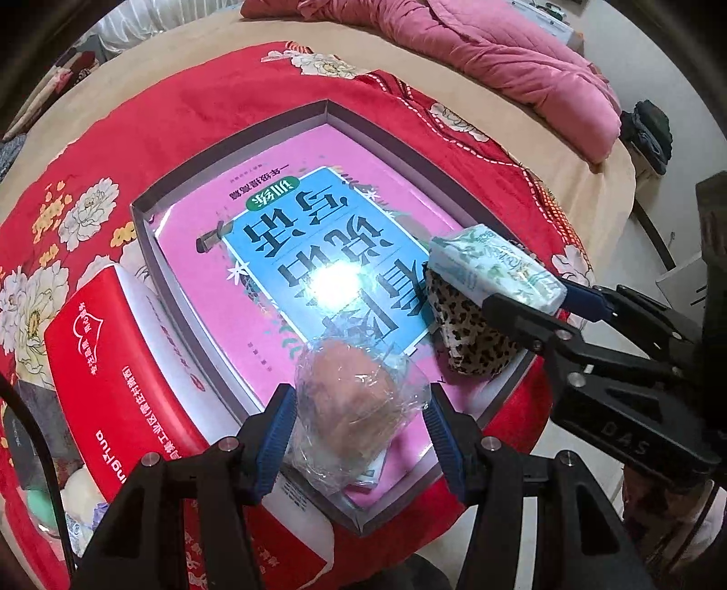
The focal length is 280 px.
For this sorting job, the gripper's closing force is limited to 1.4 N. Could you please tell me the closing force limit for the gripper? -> 1.4 N
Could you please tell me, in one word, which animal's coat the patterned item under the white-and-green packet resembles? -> Leopard
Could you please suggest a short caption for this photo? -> Two grippers sorting household items
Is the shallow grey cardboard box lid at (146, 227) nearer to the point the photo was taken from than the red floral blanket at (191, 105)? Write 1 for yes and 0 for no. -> 1
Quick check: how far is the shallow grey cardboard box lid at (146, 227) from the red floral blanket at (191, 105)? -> I get 244 mm.
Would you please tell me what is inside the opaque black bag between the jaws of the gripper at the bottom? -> The bag there is clear plastic rather than opaque black, and it holds a pinkish-brown object.
